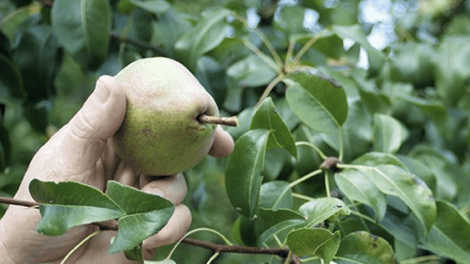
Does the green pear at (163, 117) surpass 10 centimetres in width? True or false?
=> False.
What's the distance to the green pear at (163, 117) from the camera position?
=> About 66.9 centimetres from the camera.
